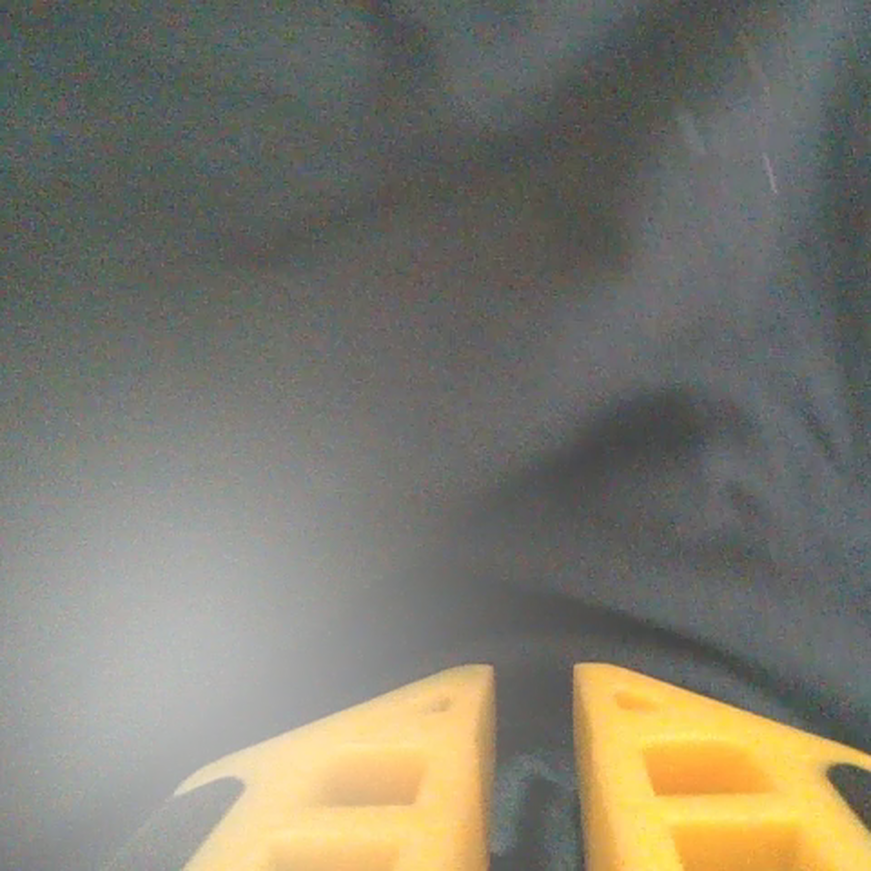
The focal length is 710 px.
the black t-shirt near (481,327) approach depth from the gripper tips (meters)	0.035
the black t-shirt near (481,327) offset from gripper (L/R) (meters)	left by 0.008
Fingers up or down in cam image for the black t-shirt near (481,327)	up
